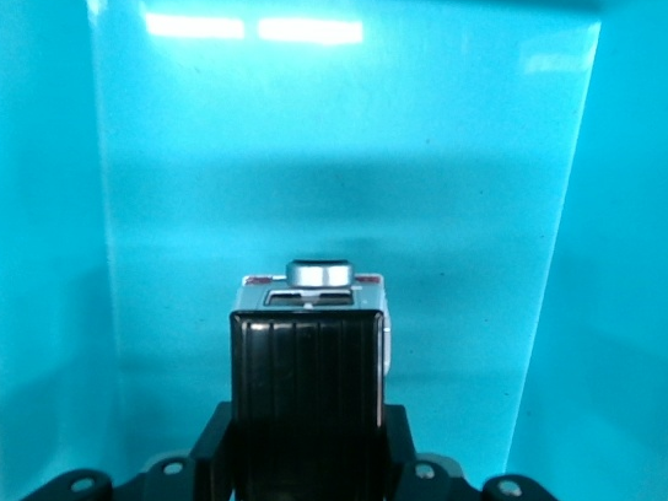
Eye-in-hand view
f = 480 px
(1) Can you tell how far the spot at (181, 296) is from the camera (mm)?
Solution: Approx. 232 mm.
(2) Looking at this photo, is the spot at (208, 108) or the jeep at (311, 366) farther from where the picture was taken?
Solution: The spot at (208, 108).
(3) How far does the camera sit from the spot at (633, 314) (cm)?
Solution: Approx. 18.7 cm.
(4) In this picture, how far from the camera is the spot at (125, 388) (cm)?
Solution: Approx. 24.3 cm.
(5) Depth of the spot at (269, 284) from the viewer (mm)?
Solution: Approx. 151 mm.
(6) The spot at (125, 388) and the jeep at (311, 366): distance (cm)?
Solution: Approx. 15.2 cm.
